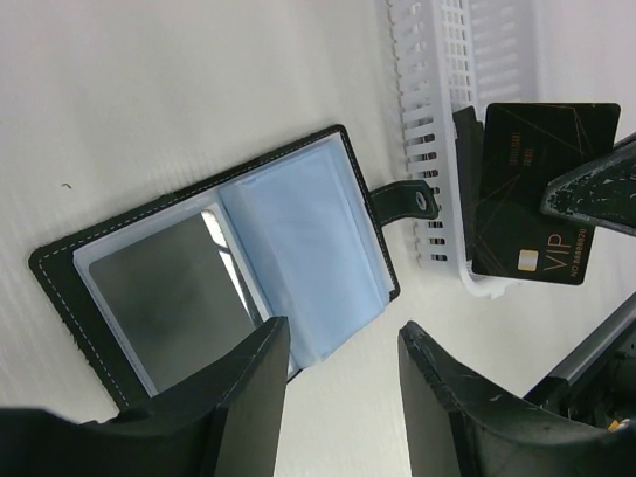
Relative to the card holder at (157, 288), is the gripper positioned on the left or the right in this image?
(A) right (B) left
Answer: (A)
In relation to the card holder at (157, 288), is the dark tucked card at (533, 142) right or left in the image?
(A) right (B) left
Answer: (A)
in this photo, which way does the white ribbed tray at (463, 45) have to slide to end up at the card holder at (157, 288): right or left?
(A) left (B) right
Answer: (A)
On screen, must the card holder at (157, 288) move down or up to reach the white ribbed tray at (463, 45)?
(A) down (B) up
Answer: (B)
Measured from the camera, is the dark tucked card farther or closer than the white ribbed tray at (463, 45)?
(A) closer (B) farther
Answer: (A)
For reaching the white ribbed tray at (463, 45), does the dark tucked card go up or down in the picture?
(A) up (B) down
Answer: (A)
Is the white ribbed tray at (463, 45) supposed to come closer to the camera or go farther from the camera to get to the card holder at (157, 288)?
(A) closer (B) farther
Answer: (A)
